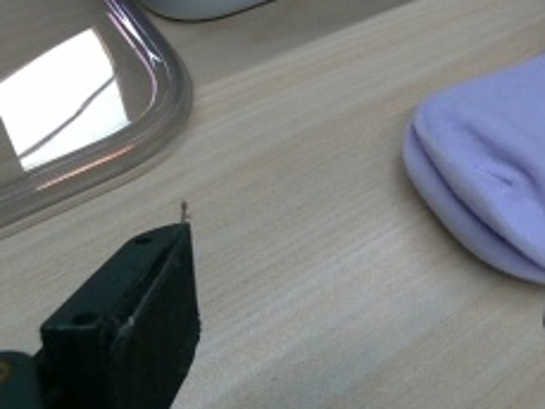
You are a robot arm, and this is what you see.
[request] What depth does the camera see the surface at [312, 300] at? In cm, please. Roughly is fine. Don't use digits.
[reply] fifteen centimetres
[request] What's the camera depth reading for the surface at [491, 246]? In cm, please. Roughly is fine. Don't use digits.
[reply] fifteen centimetres
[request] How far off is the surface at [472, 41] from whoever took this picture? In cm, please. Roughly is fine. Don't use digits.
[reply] twenty-one centimetres
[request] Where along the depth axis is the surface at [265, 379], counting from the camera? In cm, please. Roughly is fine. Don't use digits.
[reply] thirteen centimetres
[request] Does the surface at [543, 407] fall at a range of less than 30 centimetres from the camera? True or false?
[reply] true
